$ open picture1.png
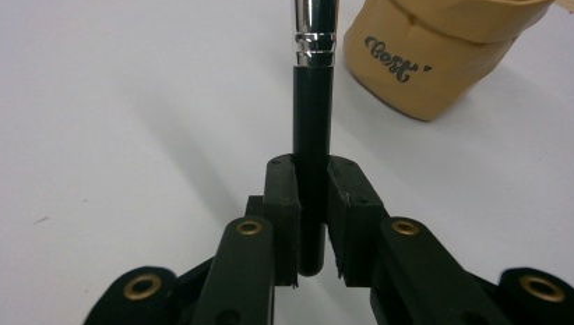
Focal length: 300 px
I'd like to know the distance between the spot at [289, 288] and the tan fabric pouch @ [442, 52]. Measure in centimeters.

12.7 cm

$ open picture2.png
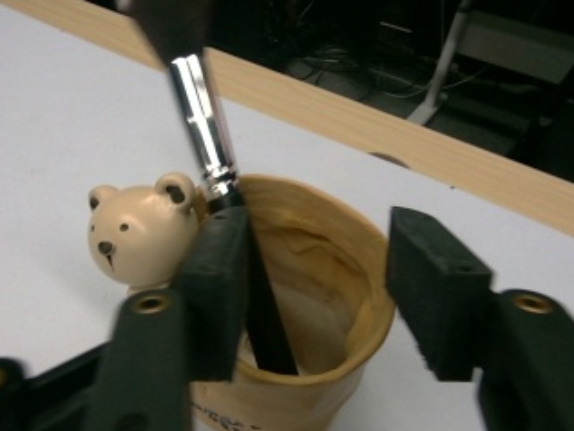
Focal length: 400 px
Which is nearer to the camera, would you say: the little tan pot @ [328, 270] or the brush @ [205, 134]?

the brush

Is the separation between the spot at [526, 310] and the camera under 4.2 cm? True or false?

false

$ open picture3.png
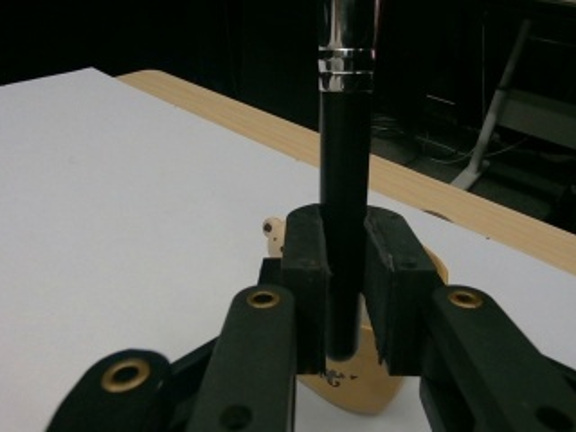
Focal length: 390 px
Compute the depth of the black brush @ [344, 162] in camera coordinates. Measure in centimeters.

7.6 cm

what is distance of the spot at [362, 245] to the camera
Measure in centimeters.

8.7 cm

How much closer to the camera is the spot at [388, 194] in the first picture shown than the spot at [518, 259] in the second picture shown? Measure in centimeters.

6.4 cm

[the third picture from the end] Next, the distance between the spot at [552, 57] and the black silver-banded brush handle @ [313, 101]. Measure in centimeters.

24.1 cm

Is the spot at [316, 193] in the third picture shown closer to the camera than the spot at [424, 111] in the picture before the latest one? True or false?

true

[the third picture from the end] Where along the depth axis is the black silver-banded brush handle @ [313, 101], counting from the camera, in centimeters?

7.6 cm

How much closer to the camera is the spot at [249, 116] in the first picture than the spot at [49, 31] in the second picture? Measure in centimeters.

21.4 cm

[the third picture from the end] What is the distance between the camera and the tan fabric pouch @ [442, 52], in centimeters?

14.0 cm

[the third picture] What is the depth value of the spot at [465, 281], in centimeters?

28.1 cm

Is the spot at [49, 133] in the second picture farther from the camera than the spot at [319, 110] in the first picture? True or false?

true

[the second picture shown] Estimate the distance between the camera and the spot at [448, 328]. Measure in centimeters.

7.0 cm

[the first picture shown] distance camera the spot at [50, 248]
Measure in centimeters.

13.2 cm

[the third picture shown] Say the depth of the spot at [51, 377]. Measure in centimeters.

22.0 cm

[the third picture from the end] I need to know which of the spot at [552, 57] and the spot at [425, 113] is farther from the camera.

the spot at [552, 57]

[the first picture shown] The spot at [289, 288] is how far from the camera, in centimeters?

13.1 cm

